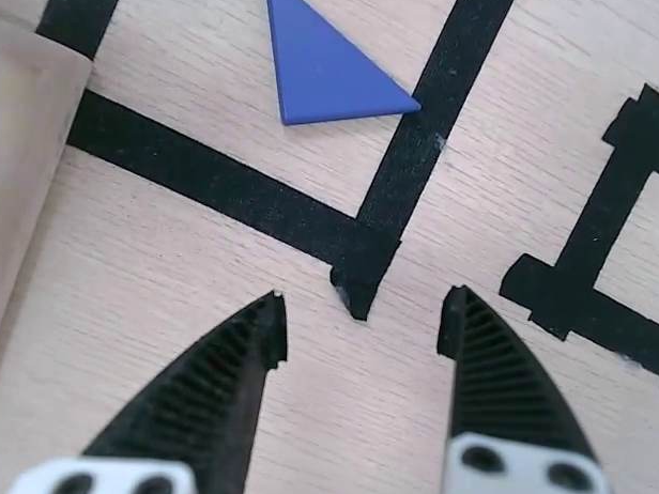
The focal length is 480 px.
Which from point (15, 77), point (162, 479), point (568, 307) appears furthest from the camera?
point (568, 307)

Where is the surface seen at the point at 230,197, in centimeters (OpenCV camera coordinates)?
(-3.4, -1.7, 16.8)

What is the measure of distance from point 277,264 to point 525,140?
0.334ft

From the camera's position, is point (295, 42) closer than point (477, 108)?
Yes

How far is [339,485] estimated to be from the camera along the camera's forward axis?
0.187 meters

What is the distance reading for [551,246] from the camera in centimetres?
18.7

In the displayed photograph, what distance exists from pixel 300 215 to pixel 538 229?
0.091m

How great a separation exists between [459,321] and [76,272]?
0.414 ft

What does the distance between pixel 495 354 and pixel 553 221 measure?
103 mm

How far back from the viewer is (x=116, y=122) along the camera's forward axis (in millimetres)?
160

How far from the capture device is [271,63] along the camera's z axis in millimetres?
164

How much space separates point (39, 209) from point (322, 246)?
0.095m

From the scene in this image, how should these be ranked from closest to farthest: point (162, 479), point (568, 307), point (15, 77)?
1. point (162, 479)
2. point (15, 77)
3. point (568, 307)

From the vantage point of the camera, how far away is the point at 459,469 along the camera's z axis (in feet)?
0.241

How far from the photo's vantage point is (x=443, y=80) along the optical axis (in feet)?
0.567

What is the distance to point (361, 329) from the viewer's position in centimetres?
18.1

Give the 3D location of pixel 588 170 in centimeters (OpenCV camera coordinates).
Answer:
(9.8, -2.9, 18.6)

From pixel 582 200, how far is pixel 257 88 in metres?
0.128

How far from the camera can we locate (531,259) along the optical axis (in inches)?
7.36

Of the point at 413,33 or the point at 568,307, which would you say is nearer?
the point at 413,33

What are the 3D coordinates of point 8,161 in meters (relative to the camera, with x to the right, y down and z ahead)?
(-0.105, -0.028, 0.157)

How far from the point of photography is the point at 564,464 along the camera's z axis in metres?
0.074
